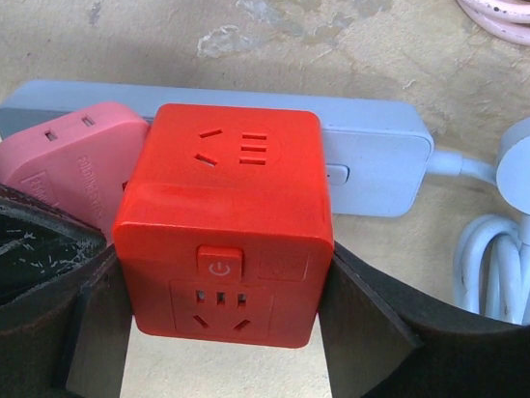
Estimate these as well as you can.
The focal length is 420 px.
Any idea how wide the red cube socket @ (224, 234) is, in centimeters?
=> It's about 5.6 centimeters across.
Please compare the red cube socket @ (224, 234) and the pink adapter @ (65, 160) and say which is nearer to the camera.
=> the red cube socket
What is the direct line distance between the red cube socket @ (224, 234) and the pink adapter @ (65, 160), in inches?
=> That's roughly 2.3 inches.
